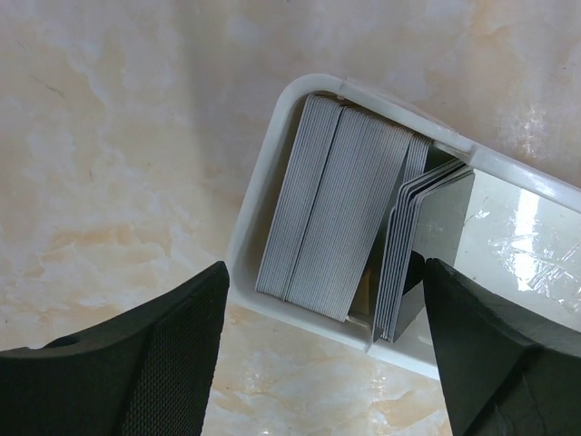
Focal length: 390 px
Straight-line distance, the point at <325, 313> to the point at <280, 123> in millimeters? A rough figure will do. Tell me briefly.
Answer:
approx 81 millimetres
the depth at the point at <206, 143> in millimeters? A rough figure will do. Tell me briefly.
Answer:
The point at <206, 143> sits about 208 millimetres away.
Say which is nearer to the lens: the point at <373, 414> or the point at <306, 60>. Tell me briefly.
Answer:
Closer: the point at <306, 60>
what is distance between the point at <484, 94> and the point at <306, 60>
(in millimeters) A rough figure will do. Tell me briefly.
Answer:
They're about 87 millimetres apart.
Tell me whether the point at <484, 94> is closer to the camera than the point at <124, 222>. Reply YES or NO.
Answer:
YES
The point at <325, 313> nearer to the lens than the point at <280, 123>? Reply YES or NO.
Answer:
NO
